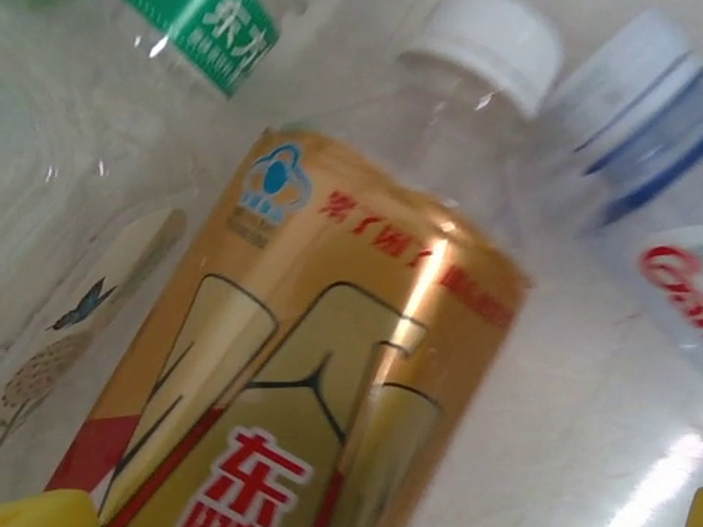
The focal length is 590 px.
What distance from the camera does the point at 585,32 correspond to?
15.8 centimetres

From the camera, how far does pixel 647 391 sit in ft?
0.504

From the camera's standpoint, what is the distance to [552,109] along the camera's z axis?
0.418ft

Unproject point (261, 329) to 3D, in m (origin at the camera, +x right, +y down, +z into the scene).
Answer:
(-0.014, 0.011, 0.095)

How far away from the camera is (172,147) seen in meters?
0.129

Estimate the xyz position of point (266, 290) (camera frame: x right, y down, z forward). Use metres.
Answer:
(-0.014, 0.004, 0.096)

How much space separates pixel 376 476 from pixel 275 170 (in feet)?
0.180

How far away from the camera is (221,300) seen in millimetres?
99

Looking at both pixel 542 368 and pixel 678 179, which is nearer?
pixel 678 179

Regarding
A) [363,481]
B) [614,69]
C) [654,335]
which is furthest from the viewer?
[654,335]

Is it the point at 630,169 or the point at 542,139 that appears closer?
the point at 630,169

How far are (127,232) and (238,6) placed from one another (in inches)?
2.01

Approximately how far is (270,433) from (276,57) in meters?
0.107

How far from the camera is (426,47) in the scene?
116 millimetres

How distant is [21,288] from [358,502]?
3.08 inches

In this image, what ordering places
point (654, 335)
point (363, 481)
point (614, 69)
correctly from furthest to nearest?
point (654, 335), point (614, 69), point (363, 481)

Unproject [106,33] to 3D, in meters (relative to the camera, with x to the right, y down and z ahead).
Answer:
(-0.047, -0.044, 0.119)

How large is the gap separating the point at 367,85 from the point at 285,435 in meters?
0.102

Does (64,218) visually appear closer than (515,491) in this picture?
Yes

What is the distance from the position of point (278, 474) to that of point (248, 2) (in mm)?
91

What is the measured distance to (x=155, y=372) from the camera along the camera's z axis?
0.101 metres

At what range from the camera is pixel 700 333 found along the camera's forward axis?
0.389 feet

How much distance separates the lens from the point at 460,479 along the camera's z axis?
0.511 ft
